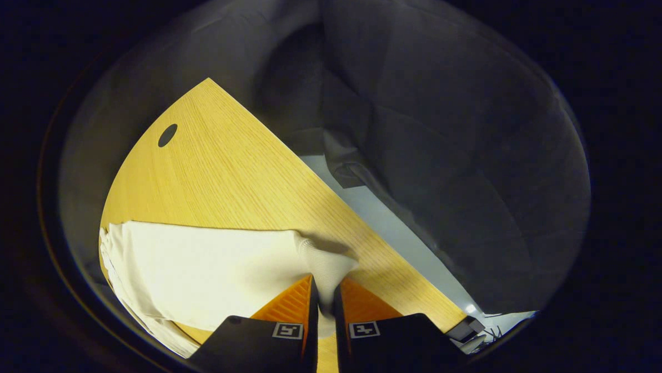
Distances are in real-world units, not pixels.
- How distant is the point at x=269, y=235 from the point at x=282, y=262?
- It's about 0.029 meters.
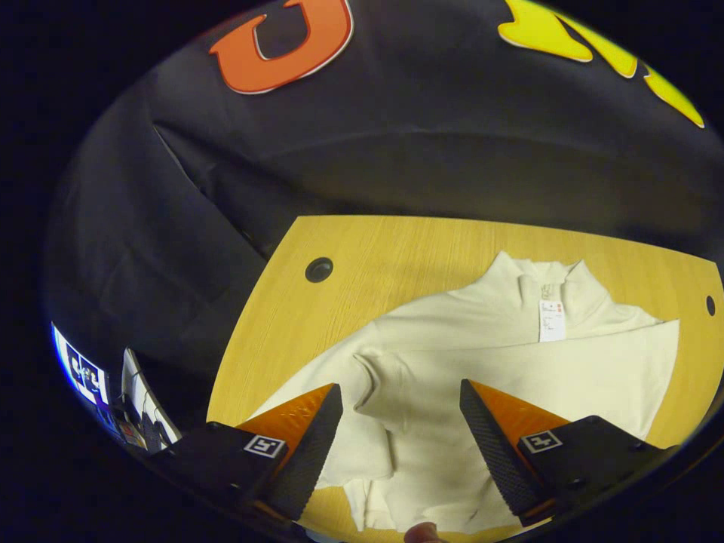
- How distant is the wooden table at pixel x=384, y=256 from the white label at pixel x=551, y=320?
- It's about 0.281 meters.
